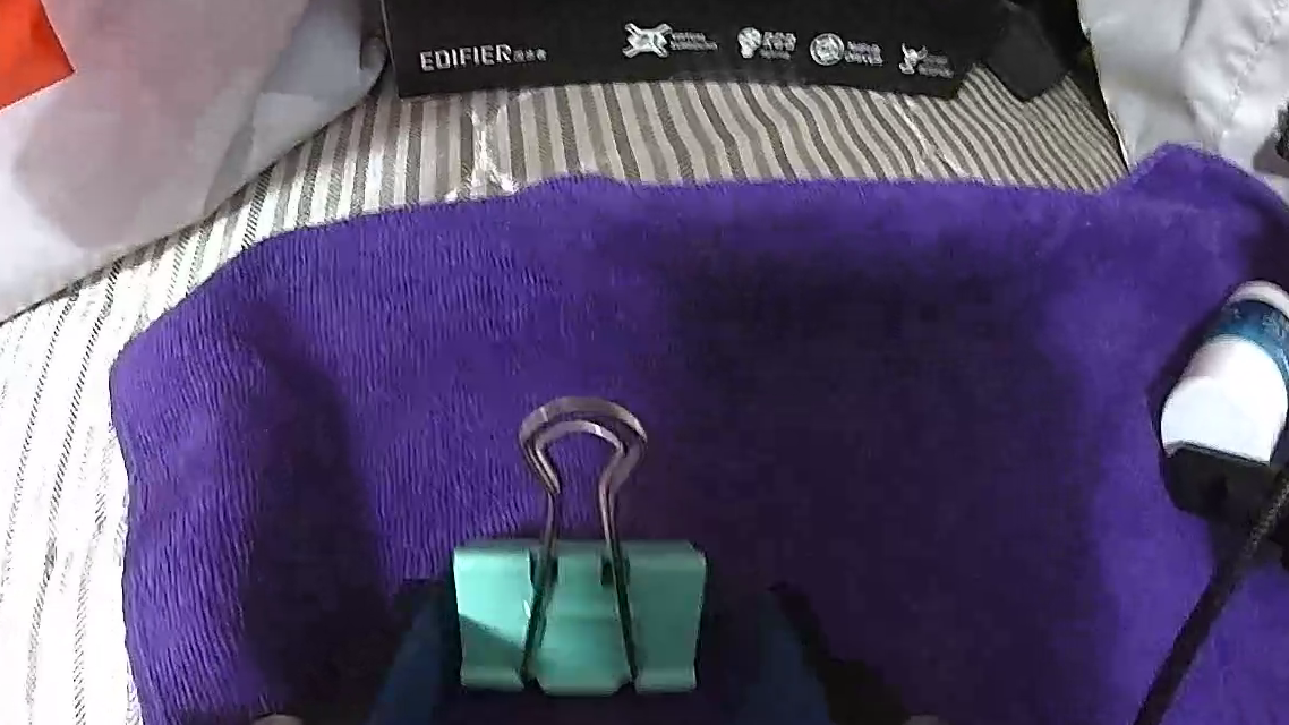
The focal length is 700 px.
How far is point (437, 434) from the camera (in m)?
0.134
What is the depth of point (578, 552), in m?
0.111
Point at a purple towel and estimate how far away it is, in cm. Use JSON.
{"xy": [897, 397], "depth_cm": 15.0}
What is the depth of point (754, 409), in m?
0.146
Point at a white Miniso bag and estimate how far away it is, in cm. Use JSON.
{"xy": [74, 34], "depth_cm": 9.1}
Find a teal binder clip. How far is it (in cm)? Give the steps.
Position in the image: (564, 616)
Edges: (462, 546), (692, 546)
Size in pixels = 692 - 462 = 230 px
Actual size ≈ 3.8 cm
Depth = focal length * actual size / size in pixels = 700 * 3.8 / 230 = 11.6 cm
